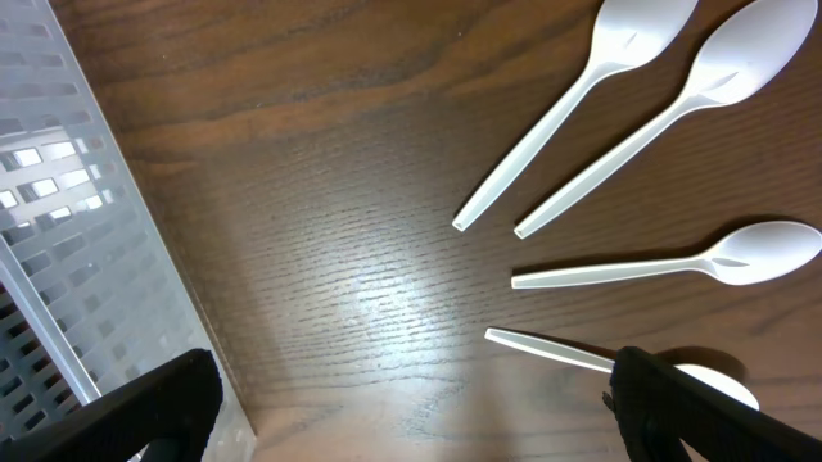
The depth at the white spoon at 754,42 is 18.8 centimetres.
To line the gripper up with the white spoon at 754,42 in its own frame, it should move 15.7 centimetres to the right and 7.0 centimetres up.
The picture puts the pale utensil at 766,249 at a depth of 22.4 centimetres.
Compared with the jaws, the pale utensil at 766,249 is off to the right.
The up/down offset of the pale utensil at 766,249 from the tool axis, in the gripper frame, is 3.2 centimetres down.
